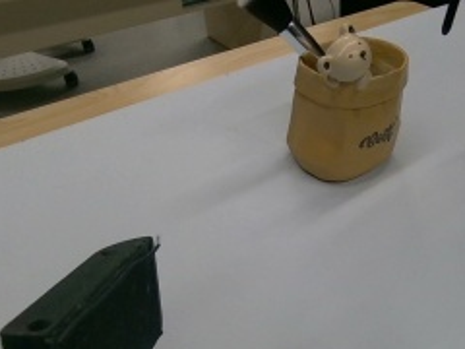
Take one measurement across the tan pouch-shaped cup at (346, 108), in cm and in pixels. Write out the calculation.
Real span ≈ 7.3 cm
Endpoints: (293, 101), (397, 116)
Span in the image = √((397 − 293)² + (116 − 101)²) = 105 px
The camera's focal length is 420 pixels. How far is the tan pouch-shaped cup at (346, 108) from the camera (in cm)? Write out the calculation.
Depth = focal length × real span / span in the image = 420 × 7.3 / 105 = 29.2 cm
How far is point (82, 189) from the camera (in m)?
0.31
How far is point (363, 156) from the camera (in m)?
0.30
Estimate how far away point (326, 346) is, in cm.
21.8
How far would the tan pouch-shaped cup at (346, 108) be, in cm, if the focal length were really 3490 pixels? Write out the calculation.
Depth = focal length × real span / span in the image = 3490 × 7.3 / 105 = 242.6 cm
